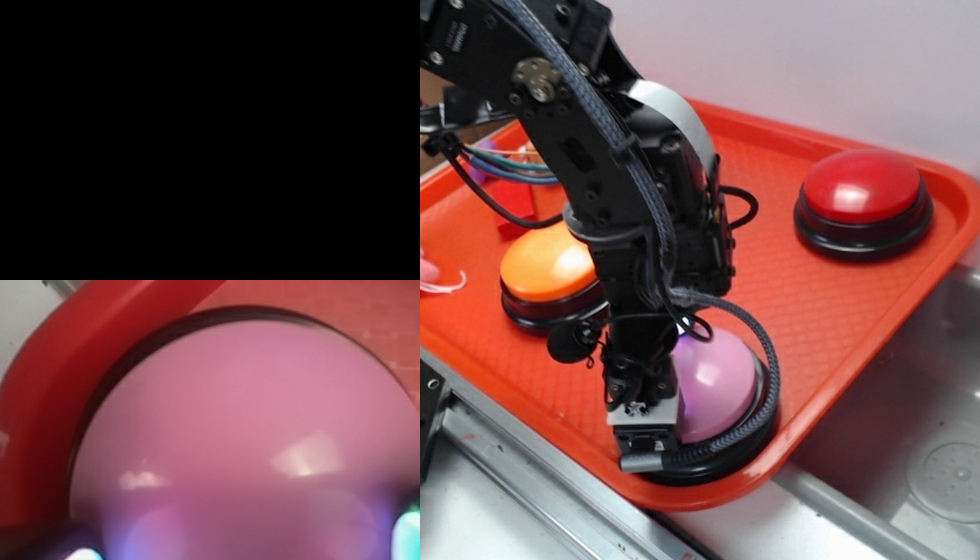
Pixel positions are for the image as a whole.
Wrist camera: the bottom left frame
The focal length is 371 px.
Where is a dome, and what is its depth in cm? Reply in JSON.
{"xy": [258, 474], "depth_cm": 6.5}
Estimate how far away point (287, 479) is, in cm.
6.5
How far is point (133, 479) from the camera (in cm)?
6.4
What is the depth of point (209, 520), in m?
0.064
